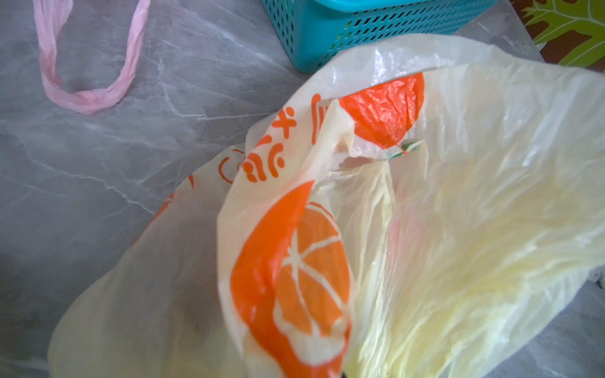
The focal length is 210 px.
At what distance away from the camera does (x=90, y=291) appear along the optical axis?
0.147 metres

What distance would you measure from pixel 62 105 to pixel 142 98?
0.051 meters

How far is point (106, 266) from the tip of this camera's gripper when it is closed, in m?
0.153

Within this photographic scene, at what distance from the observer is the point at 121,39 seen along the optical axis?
0.652 feet

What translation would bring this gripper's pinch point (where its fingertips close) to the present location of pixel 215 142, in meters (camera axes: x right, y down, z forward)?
(-0.079, -0.089, 0.102)

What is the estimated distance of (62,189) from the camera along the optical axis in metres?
0.158

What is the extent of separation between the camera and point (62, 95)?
15.3cm

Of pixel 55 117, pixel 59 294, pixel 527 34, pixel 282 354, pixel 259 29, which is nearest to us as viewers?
pixel 282 354

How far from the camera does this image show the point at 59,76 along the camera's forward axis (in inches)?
6.94

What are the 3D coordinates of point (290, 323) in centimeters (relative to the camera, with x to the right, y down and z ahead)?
(-0.3, 4.0, 6.7)

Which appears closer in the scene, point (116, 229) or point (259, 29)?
point (116, 229)

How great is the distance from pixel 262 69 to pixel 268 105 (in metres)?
0.043

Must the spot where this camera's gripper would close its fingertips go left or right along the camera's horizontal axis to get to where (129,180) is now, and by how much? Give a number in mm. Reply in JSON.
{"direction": "left", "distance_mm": 138}

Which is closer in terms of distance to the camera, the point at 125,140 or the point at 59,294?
the point at 59,294

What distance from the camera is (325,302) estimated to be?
0.072 m

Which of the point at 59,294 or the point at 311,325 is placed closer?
the point at 311,325

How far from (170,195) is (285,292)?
0.148 metres

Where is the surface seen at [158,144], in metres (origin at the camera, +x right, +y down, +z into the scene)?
(-0.123, -0.034, 0.184)

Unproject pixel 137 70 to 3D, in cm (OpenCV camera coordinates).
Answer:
(-15.1, -10.1, 19.5)

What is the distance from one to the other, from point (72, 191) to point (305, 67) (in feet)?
0.749

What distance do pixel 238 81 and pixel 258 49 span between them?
0.156 ft

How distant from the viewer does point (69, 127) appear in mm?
169

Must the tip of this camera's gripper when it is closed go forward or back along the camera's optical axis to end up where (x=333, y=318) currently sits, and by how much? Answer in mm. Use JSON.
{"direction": "back", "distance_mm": 26}

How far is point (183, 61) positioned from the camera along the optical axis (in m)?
0.210

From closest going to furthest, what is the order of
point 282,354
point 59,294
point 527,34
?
point 282,354
point 59,294
point 527,34

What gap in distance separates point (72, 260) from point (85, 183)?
0.173 feet

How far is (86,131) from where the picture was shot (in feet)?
0.563
